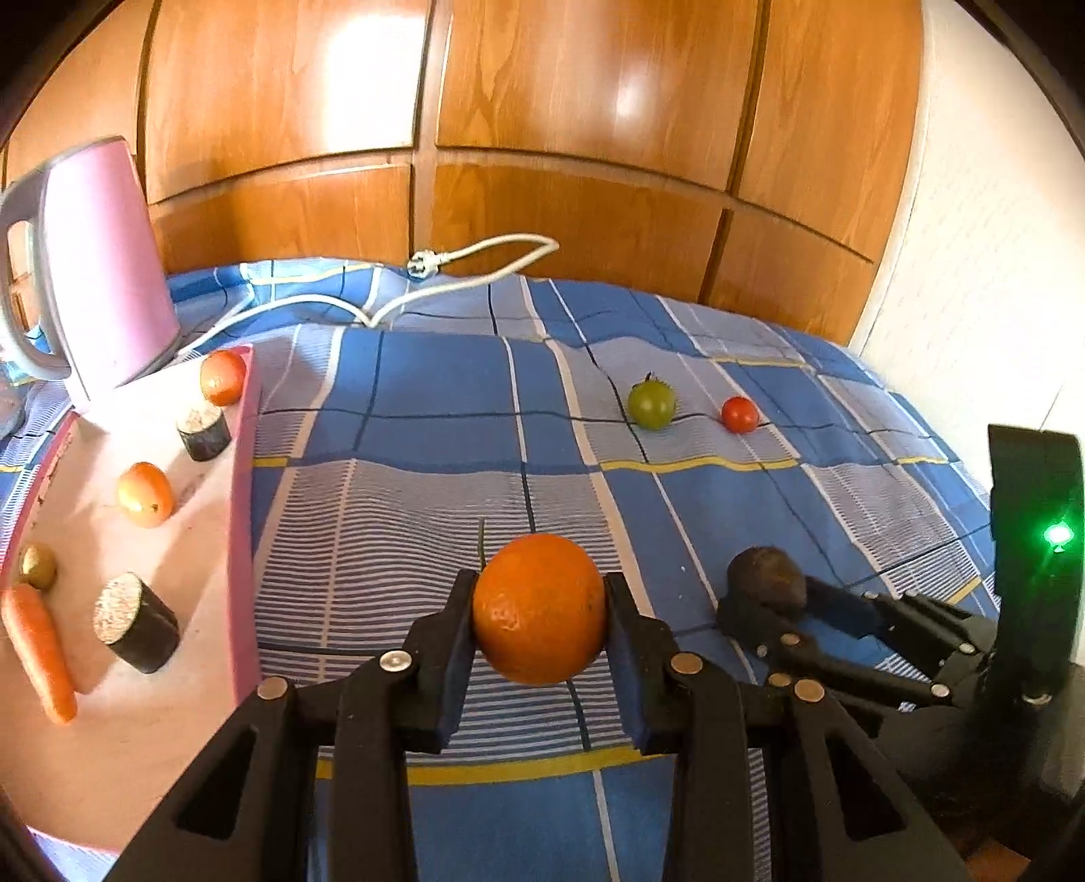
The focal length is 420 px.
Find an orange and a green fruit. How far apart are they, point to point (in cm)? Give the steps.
Orange: pixel (540, 598), depth ≈ 9.6 cm
Green fruit: pixel (649, 402), depth ≈ 26.4 cm
Gap across the image ≈ 10.5 cm
Depth gap = 26.4 - 9.6 = 16.8 cm
Total distance = sqrt(gap across the image^2 + depth gap^2) = sqrt(10.5^2 + 16.8^2) = 19.8 cm
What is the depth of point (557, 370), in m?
0.303
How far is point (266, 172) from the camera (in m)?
0.298
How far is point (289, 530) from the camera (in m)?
0.171
